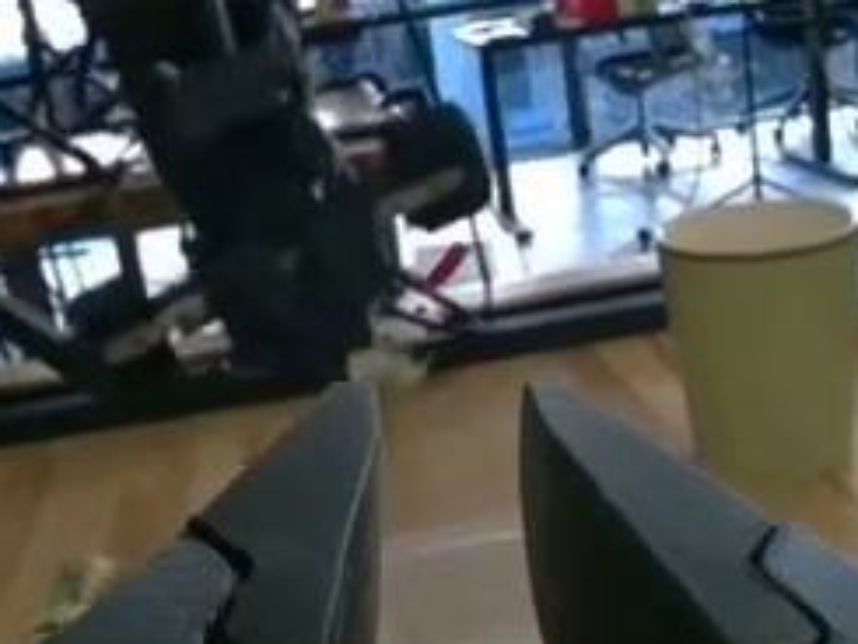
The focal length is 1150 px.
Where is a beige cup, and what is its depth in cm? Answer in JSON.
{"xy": [758, 257], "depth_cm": 50.8}
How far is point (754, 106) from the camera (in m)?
4.52
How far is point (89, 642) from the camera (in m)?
0.06
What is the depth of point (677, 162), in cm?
453.1
